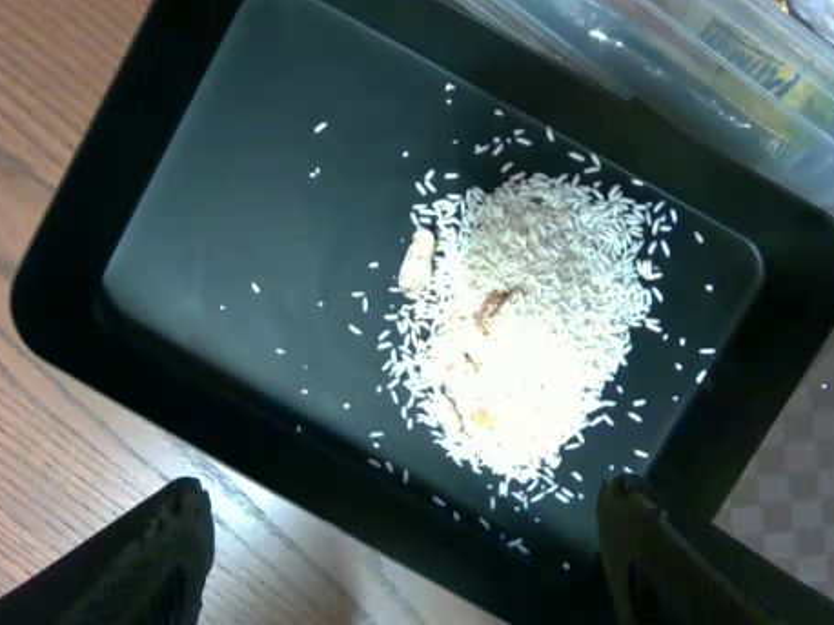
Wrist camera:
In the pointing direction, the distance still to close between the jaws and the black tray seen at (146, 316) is 16 cm.
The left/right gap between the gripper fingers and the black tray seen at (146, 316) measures 11 cm to the left.
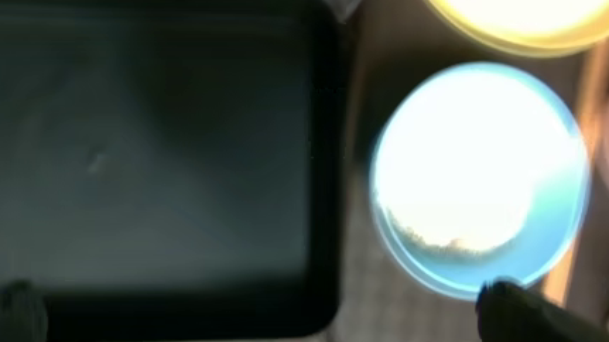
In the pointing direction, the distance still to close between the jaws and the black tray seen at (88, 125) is 17 cm.
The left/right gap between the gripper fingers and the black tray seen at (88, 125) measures 10 cm to the left.
